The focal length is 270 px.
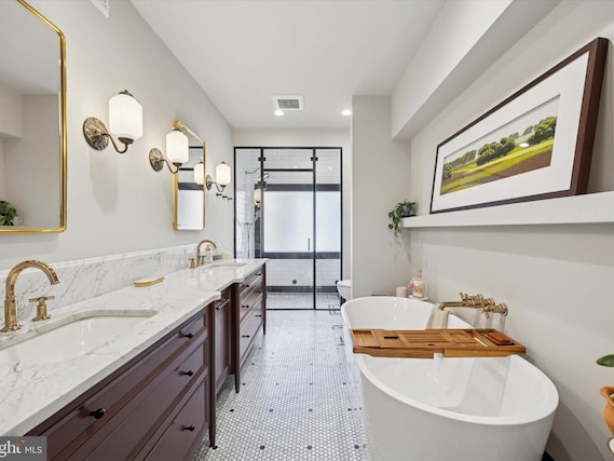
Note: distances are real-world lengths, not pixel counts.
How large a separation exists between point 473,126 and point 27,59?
235cm

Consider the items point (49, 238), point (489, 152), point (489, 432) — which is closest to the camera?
point (489, 432)

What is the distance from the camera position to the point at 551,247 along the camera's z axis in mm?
1134

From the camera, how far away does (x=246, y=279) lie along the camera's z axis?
94.3 inches

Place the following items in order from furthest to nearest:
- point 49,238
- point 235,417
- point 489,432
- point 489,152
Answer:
point 235,417 → point 489,152 → point 49,238 → point 489,432

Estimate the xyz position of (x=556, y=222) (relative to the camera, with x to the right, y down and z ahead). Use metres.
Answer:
(0.99, -0.03, 1.01)

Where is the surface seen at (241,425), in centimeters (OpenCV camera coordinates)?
(-43, 130, 178)

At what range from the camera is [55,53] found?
1295 millimetres

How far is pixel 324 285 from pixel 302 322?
1.06 meters

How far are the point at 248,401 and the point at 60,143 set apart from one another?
200 cm

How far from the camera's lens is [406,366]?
6.19 ft

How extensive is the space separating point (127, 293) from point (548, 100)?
7.62 feet

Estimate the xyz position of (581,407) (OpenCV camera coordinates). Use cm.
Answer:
(107, 69, 99)

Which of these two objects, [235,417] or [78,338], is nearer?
[78,338]

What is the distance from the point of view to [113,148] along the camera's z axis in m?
1.68

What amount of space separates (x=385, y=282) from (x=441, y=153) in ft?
4.86

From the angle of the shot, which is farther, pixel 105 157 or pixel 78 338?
pixel 105 157

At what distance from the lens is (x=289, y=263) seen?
4.75 m

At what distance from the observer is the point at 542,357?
3.92 ft

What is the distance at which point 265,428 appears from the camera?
1760mm

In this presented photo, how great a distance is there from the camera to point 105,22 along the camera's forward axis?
63.6 inches

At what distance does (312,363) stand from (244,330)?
2.52 ft

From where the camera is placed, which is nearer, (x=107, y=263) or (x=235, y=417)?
(x=107, y=263)
